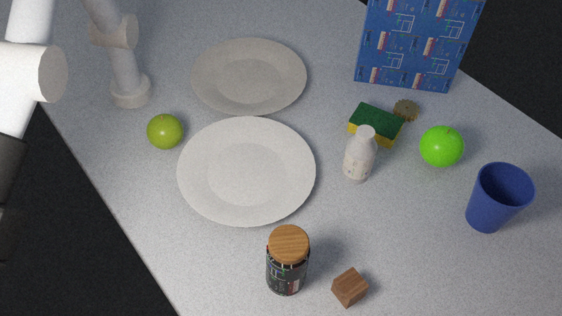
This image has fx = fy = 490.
Q: I wonder if the cube located at (349, 287) is further away from the camera than the gear located at (406, 109). (Y/N)
A: N
Q: Which one's further back, point (294, 235) or point (94, 133)?
A: Point (94, 133)
Q: Which one is closer up, the plate located at (245, 171) or point (324, 80)?
A: The plate located at (245, 171)
Q: Measure the straight-line distance from the gear located at (406, 109) to the plate located at (245, 171). (in inches) No need to be exact.
A: 13 in
